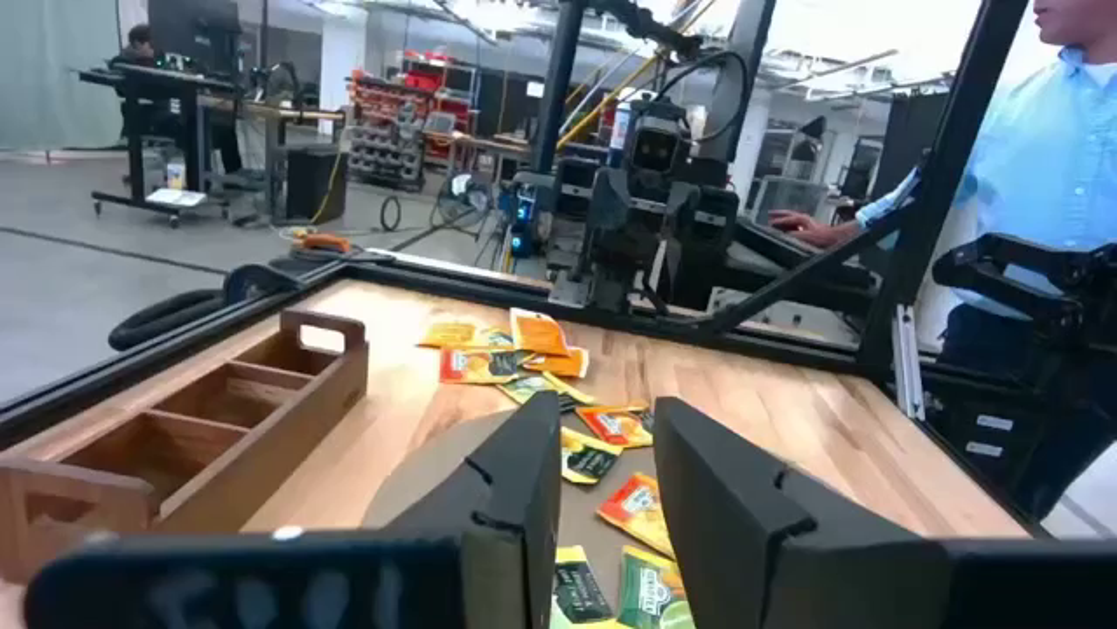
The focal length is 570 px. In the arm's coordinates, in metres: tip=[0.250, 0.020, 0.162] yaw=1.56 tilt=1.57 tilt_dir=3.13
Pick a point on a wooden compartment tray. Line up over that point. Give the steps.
Wooden compartment tray: pixel (194, 428)
Spot straight below the gripper: below the picture
Gap right in the picture ≈ -0.192 m
Gap up in the picture ≈ 0.169 m
Picture right, in the arm's axes = (cos(yaw), sin(yaw)) = (cos(1.56), sin(1.56)) = (0.011, 1.000)
Picture up, in the arm's axes = (-sin(yaw), cos(yaw)) = (-1.000, 0.011)
Move = gap right × picture right + gap up × picture up = -0.192 × (0.011, 1.000) + 0.169 × (-1.000, 0.011) = (-0.171, -0.190) m
Goal = tip + move = (0.250, 0.020) + (-0.171, -0.190) = (0.079, -0.170) m
Distance to move = √((-0.171)² + (-0.190)²) = 0.256 m
Lined up before the move (within 0.02 m)? 0.256 ≥ 0.02, so no
